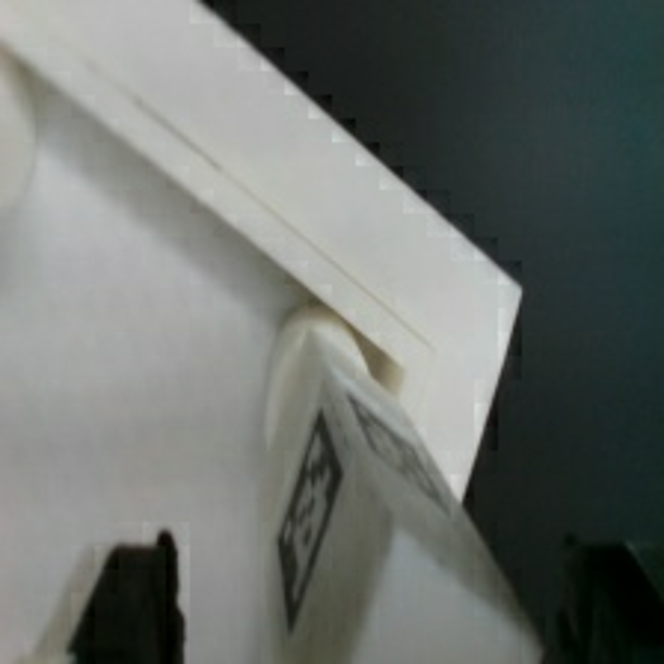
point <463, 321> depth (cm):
14.0
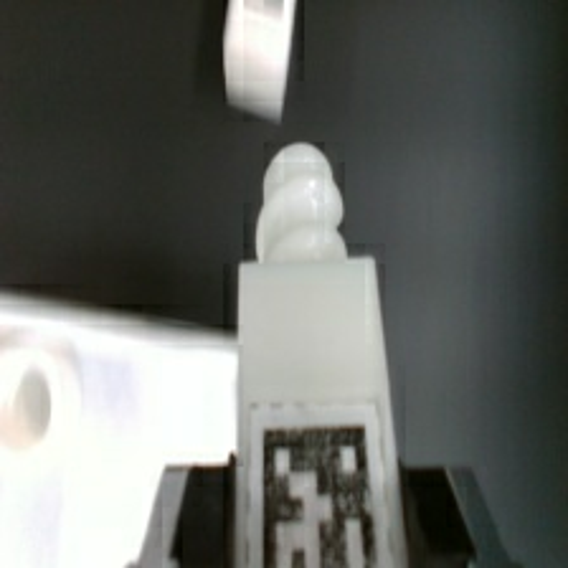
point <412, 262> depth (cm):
22.4
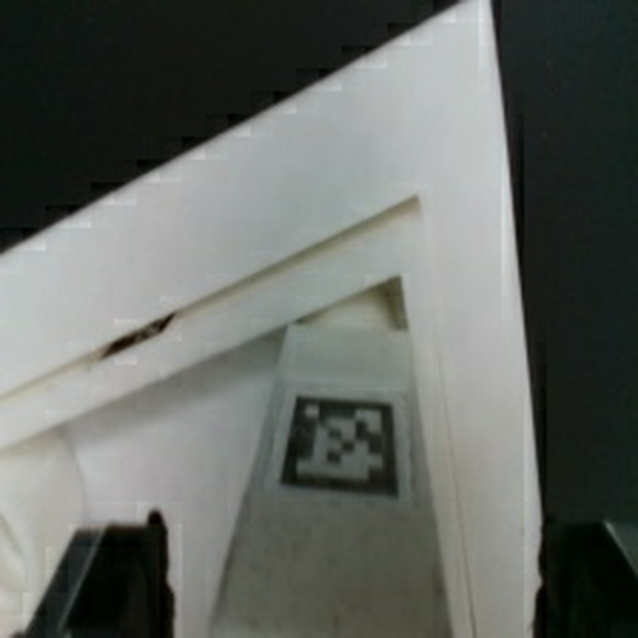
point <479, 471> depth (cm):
11.7
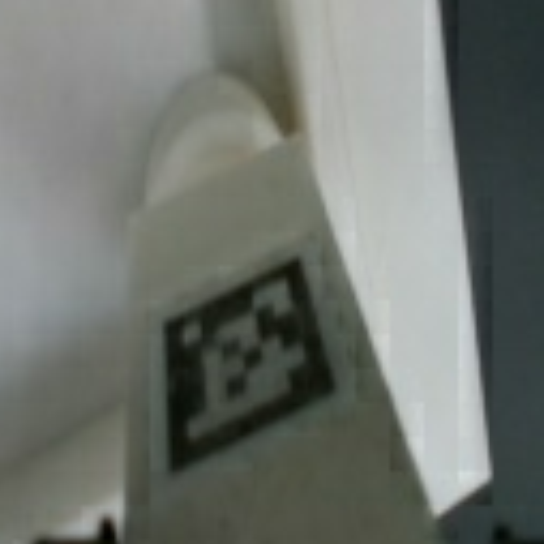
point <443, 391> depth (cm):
14.2
